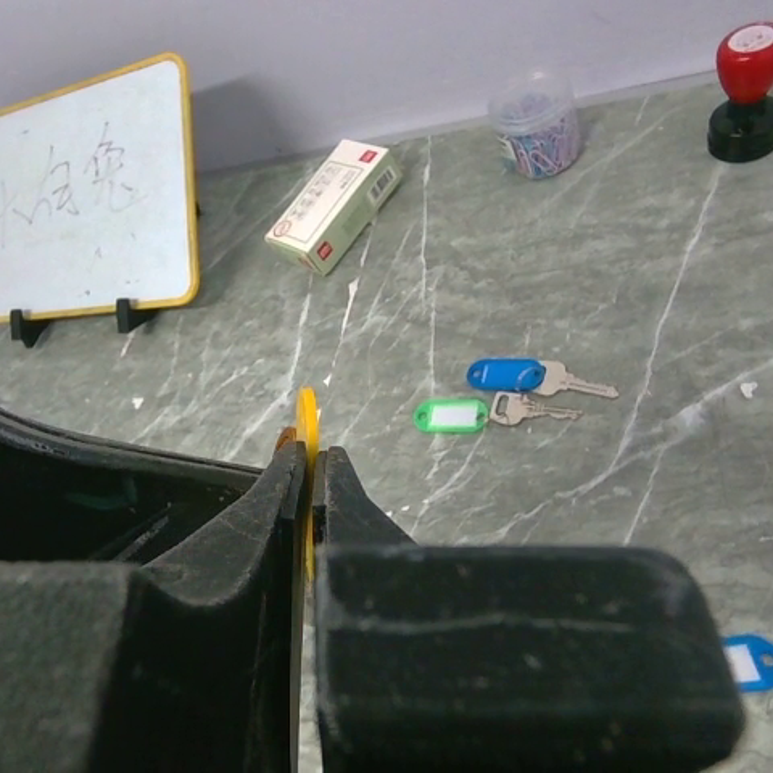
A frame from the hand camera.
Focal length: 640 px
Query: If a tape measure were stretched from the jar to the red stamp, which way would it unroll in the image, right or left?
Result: Right
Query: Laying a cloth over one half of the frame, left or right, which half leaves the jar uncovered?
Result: Left
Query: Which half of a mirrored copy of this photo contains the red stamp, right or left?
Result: Left
